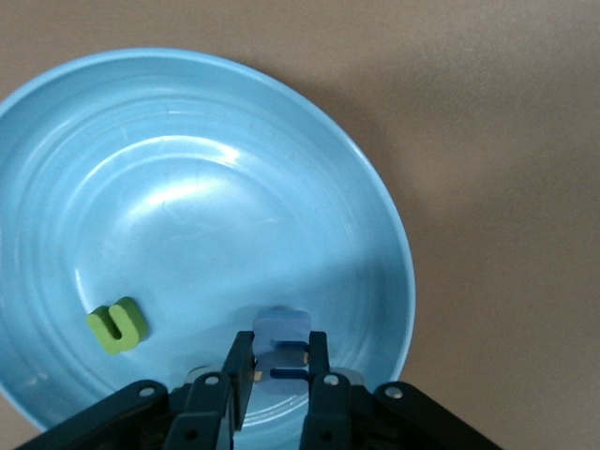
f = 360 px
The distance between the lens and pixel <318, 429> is 8.7cm.
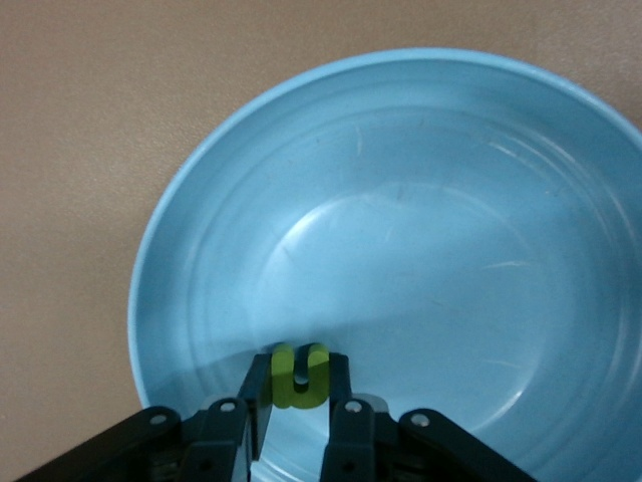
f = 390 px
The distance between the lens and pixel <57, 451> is 18.3cm.
